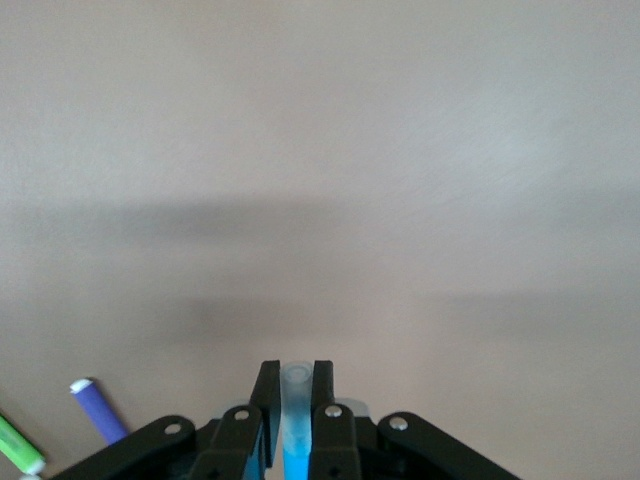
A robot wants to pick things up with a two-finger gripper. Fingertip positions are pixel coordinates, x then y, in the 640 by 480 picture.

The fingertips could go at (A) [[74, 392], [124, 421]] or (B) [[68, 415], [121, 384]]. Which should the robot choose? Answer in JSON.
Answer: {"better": "B", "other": "slips"}

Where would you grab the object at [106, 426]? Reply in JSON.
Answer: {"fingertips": [[82, 414], [114, 397]]}

